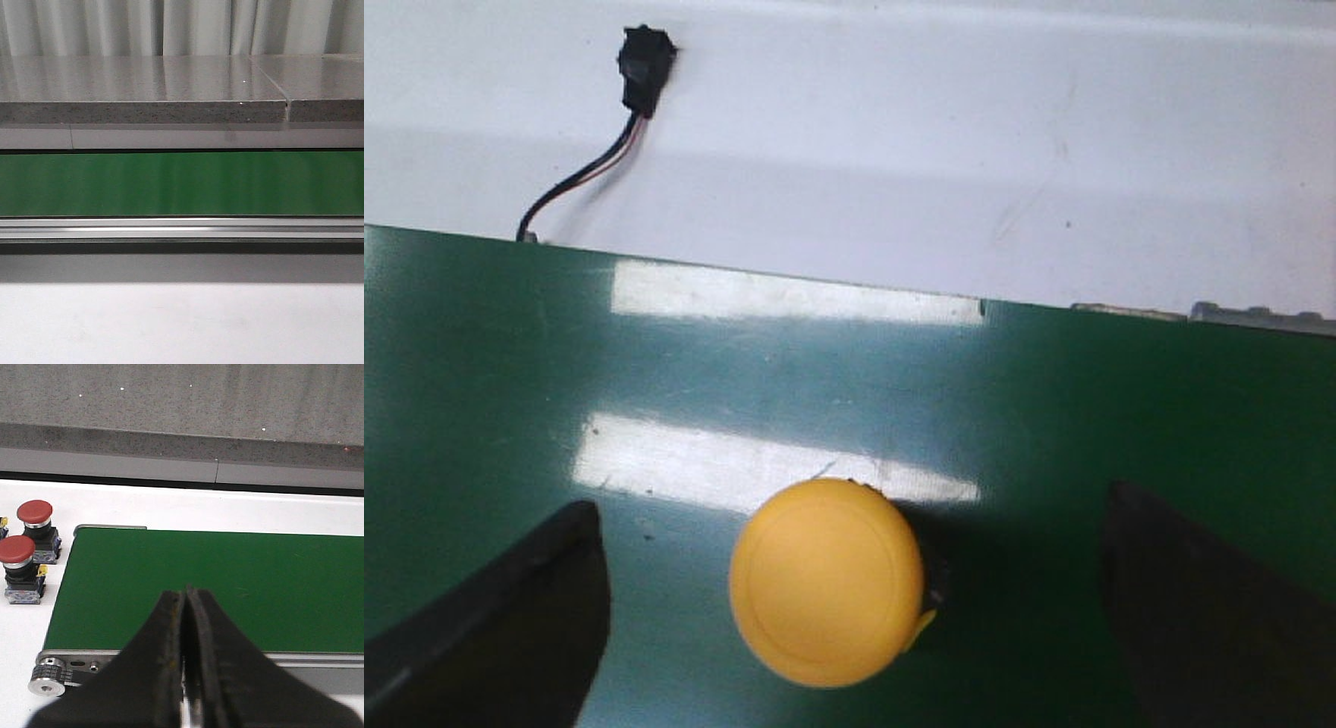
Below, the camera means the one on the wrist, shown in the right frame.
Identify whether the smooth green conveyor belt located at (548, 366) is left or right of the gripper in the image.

left

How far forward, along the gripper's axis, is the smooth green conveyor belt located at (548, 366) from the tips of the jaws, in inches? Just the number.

5.0

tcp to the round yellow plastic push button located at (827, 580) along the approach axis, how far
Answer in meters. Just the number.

0.016

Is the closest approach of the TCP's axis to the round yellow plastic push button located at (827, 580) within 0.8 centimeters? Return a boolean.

False

